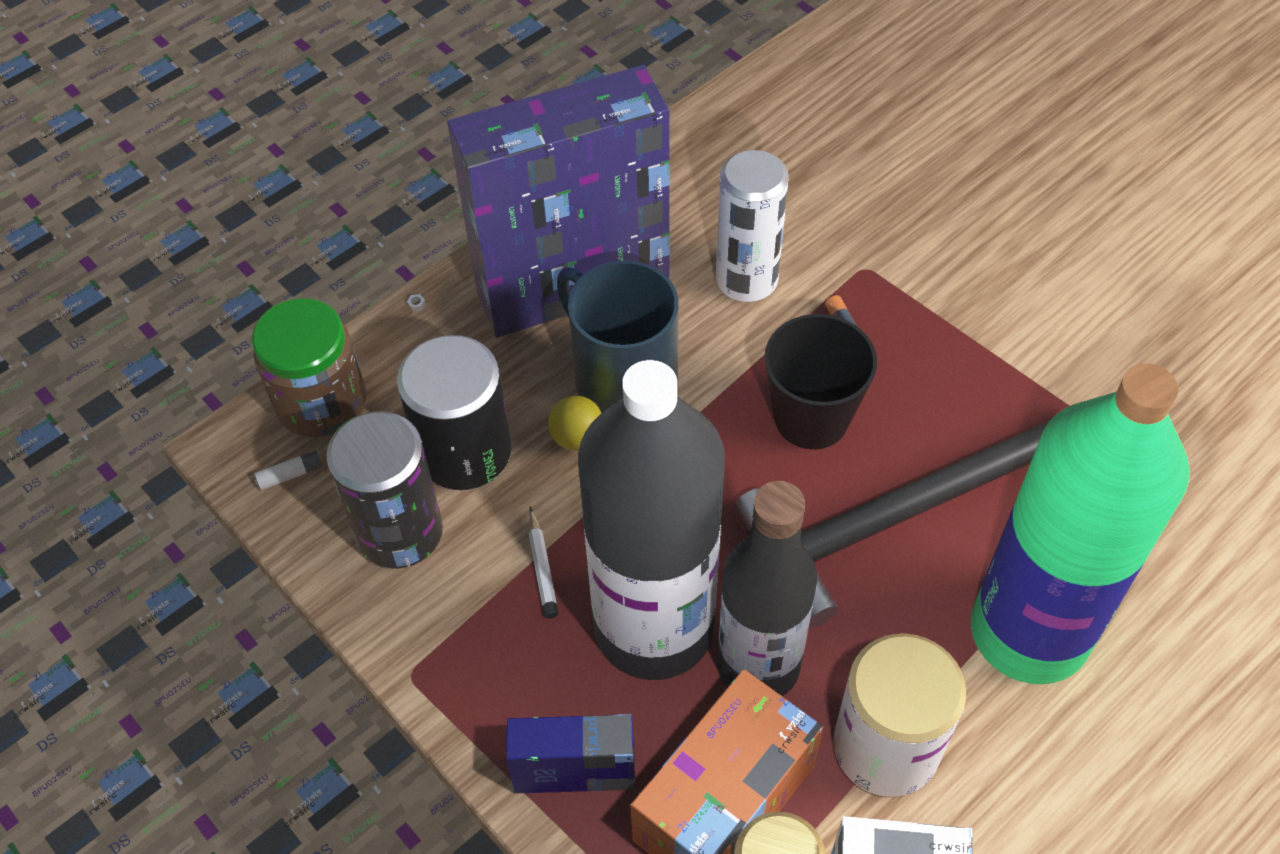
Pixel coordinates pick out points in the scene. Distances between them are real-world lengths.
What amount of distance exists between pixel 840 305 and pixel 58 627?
4.141ft

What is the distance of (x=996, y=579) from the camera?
38.72 inches

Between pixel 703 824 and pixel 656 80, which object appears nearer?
pixel 703 824

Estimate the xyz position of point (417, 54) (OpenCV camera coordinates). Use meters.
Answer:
(-0.388, -0.649, 2.544)

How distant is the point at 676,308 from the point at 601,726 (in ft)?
1.061

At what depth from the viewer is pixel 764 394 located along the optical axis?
3.863 feet

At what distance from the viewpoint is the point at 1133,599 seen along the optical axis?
3.523 ft

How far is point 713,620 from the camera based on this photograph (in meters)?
1.036

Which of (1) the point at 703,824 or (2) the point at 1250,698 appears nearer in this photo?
(1) the point at 703,824

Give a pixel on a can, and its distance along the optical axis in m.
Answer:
(456, 410), 1.043 m

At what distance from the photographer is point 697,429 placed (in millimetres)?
846

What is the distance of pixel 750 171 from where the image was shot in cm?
112.9

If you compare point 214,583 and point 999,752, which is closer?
point 999,752

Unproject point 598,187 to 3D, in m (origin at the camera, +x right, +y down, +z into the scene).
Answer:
(-0.032, -0.182, 1.109)

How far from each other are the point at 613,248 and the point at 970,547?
36.5 centimetres

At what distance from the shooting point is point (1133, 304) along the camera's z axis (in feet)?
4.007

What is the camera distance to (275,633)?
1.948m

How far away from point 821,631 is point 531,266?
363 millimetres
